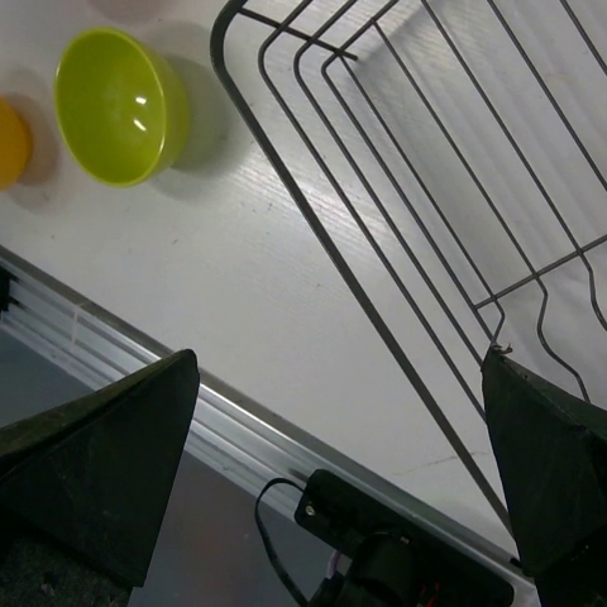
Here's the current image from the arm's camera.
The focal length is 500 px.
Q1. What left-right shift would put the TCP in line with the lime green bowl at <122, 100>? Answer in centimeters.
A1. 18.5 cm to the left

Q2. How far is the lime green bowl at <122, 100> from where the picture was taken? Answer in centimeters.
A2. 39.8 cm

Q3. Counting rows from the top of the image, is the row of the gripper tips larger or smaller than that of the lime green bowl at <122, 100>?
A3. larger

